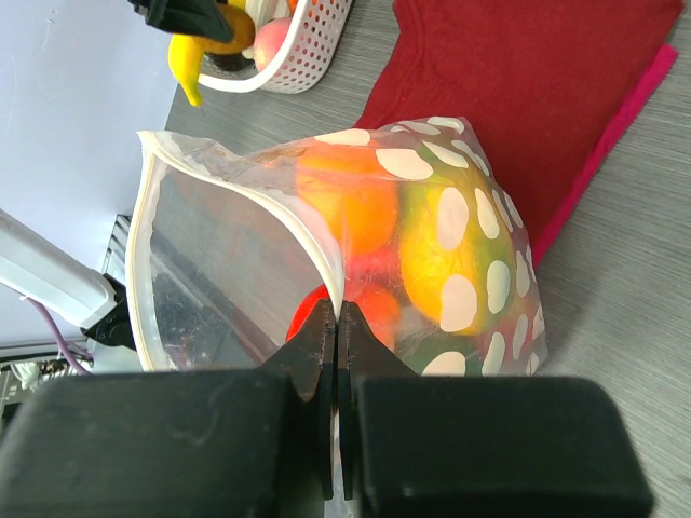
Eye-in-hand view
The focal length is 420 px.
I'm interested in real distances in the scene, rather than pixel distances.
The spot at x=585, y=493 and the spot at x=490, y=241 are 19.9 centimeters apart.
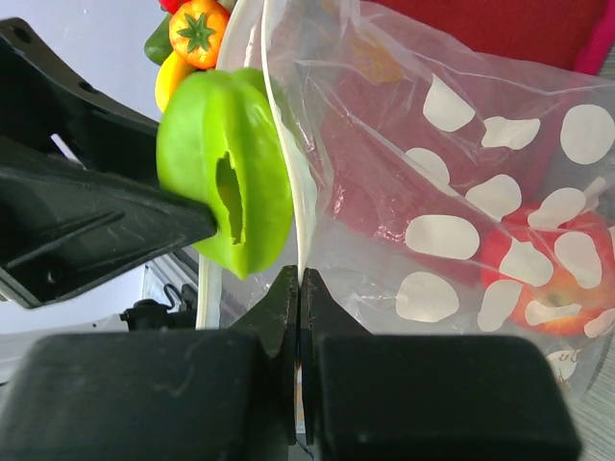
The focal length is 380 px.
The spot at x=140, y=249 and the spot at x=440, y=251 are 20.9 centimeters apart.
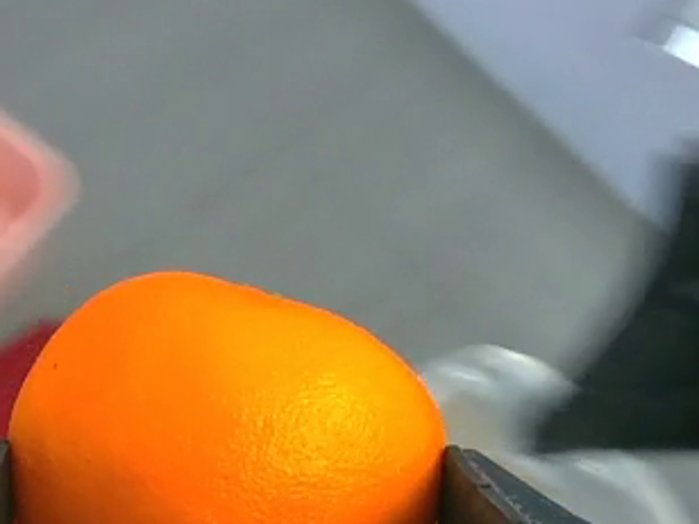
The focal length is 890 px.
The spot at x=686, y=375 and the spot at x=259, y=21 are 51.6 centimeters apart.
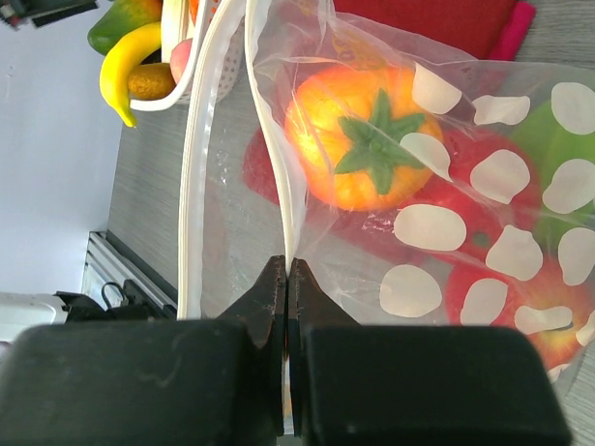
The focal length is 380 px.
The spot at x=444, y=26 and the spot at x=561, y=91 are 9.4 centimeters apart.
